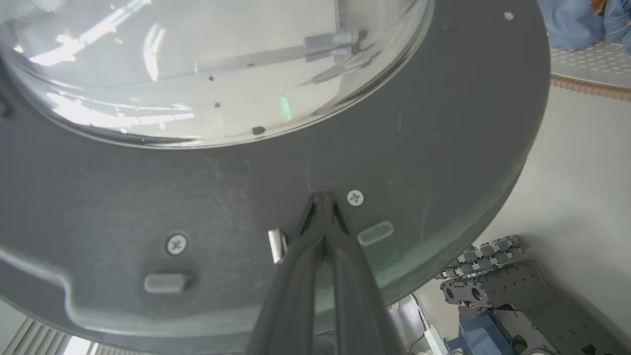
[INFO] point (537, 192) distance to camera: 17.5 in
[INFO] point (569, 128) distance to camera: 14.6 in
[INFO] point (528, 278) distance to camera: 17.1 in
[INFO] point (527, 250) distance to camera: 19.0 in
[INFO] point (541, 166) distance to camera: 17.0 in
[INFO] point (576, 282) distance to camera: 15.3 in
